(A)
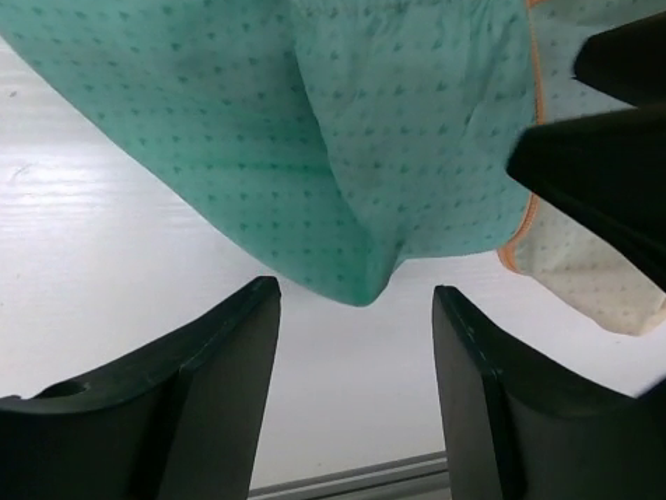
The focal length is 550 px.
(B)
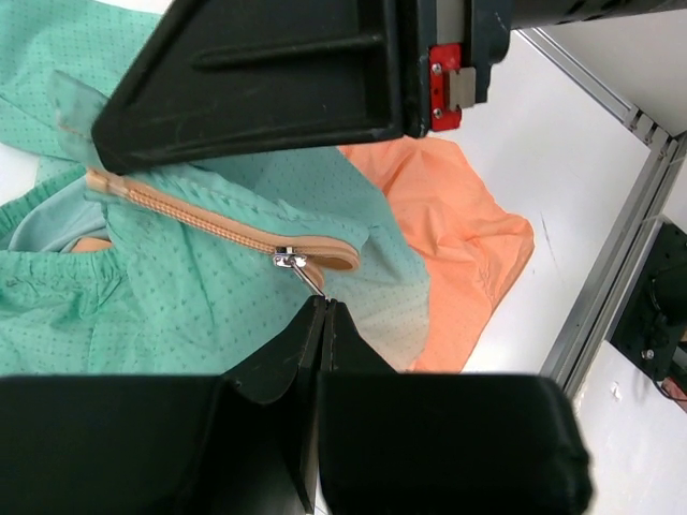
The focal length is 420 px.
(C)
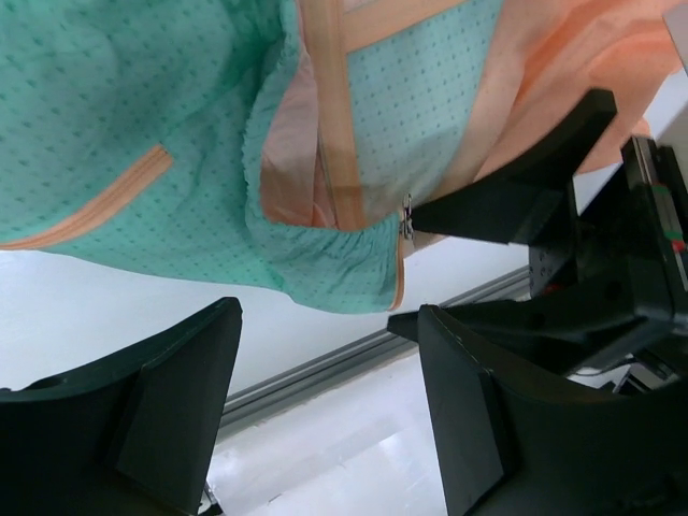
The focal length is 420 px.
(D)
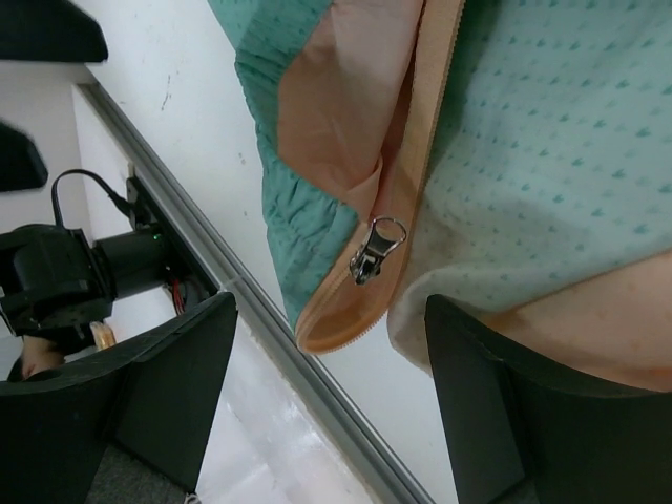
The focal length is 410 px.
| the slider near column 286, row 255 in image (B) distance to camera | 6.0 in |
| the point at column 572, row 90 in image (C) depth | 11.4 in |
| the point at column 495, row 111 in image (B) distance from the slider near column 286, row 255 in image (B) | 18.0 in |
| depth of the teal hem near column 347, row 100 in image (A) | 5.3 in |
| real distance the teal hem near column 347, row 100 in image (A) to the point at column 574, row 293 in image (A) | 5.2 in |
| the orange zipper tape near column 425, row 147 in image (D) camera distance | 5.5 in |
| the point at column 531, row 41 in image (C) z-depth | 9.6 in |
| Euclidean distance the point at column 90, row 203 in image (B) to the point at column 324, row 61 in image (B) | 11.7 in |
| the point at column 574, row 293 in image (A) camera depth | 8.4 in |
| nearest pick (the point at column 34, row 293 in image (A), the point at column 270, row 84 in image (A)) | the point at column 270, row 84 in image (A) |
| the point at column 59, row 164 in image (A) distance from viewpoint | 7.1 in |
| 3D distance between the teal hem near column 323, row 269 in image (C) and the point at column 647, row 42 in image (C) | 9.9 in |
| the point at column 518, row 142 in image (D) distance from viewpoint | 4.5 in |
